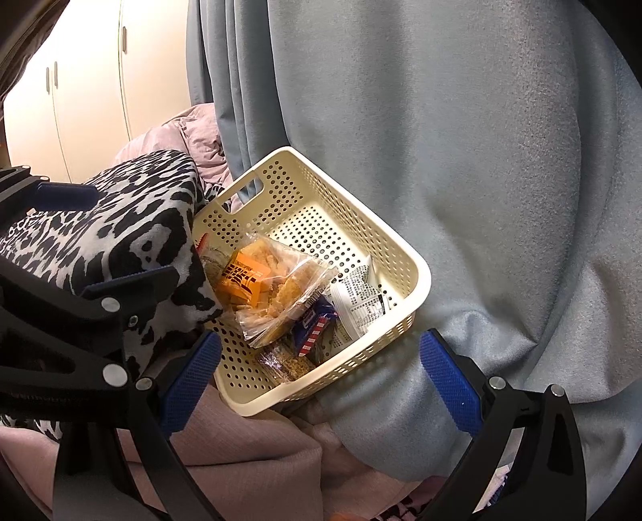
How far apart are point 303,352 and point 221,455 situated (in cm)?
11.5

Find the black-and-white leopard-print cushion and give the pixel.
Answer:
(120, 224)

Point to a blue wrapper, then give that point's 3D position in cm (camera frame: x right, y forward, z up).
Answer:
(313, 325), at (-0.5, 21.2, -5.5)

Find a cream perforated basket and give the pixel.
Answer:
(405,256)

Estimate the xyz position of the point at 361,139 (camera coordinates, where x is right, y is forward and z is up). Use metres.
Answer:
(0.049, 0.256, 0.142)

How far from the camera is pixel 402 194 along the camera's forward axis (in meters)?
0.243

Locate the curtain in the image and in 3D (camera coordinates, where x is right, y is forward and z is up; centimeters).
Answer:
[441, 140], at (10.5, 17.4, 10.5)

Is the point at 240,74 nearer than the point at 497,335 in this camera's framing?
No

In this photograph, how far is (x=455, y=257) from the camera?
19.2 cm

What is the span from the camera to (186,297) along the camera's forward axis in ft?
0.507

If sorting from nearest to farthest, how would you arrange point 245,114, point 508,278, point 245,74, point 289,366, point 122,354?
point 122,354, point 508,278, point 289,366, point 245,74, point 245,114

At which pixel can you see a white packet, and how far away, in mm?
[356,304], 238 mm

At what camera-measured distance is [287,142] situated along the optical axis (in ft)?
1.139

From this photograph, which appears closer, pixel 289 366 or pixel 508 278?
pixel 508 278

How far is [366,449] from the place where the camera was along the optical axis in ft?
0.561

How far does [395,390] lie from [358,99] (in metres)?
0.294

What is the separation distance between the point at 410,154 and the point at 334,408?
255 mm

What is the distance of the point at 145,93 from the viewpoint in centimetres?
79.7

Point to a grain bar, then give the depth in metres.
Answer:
(285, 362), 0.209 metres

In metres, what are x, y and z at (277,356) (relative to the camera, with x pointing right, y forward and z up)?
(-0.039, 0.213, -0.087)

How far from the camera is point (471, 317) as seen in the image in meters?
0.184

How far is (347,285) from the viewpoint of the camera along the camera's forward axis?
0.245 meters
